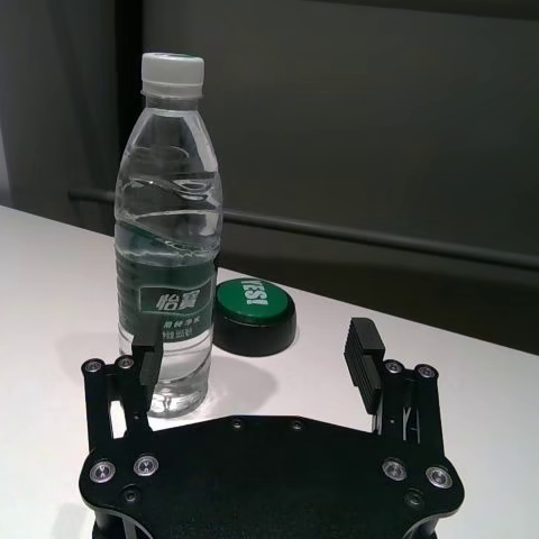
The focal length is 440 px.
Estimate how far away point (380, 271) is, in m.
0.921
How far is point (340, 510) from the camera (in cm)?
9.3
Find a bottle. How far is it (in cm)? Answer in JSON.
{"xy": [170, 212], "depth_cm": 22.9}
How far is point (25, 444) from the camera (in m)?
0.270
